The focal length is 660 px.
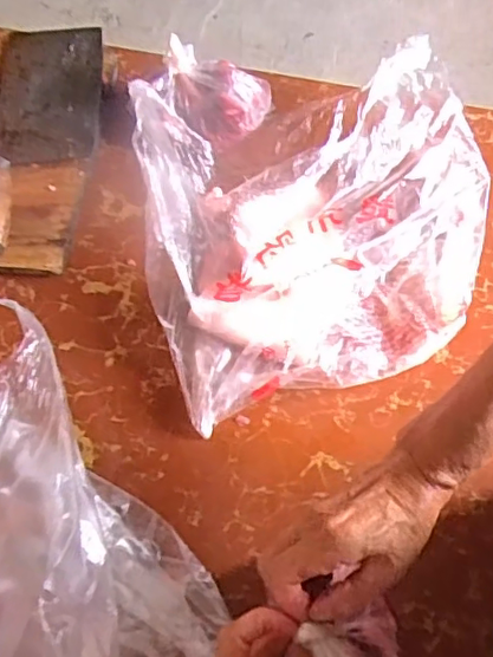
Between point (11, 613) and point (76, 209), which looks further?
point (76, 209)

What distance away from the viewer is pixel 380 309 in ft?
1.890

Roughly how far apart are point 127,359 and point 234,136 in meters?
0.240

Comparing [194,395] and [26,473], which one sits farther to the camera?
[194,395]

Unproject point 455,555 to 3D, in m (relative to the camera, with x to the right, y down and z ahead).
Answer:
(0.158, 0.171, 0.502)

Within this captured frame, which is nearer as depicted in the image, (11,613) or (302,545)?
(302,545)

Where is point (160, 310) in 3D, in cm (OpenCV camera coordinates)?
(-7.5, -1.6, 58.0)

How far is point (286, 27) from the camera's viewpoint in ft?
4.907

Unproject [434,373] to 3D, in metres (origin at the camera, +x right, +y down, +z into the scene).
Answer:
(0.161, 0.039, 0.560)

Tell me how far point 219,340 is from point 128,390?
88mm

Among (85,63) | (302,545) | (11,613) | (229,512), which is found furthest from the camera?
(85,63)

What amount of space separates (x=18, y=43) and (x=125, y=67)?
0.382ft

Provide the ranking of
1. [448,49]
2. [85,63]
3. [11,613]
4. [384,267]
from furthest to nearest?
[448,49]
[85,63]
[384,267]
[11,613]

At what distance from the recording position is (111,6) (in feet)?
5.220

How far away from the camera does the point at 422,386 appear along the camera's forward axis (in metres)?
0.556

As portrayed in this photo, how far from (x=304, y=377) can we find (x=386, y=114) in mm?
239

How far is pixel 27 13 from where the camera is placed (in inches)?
64.66

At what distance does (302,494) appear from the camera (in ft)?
1.730

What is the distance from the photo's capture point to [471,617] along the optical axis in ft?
1.597

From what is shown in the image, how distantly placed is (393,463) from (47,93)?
1.678 feet

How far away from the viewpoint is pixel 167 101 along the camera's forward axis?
0.631m

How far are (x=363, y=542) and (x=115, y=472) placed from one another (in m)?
0.237

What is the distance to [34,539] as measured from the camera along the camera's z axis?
46.3 centimetres
